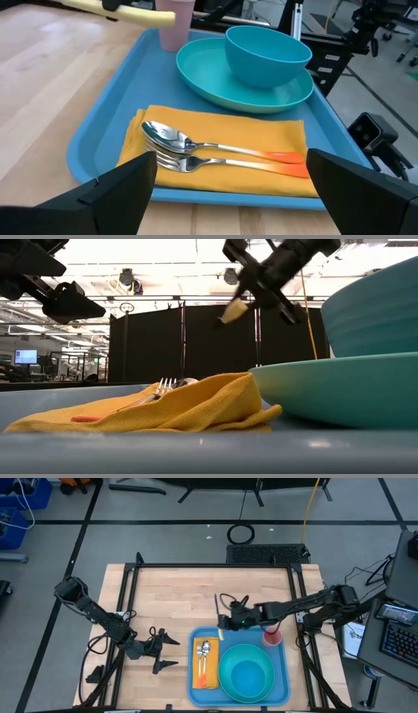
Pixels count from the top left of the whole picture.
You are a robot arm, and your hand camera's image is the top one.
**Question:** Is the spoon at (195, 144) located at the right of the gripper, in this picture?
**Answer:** No.

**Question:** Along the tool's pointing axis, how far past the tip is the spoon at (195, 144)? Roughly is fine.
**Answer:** 14 centimetres along the approach axis.

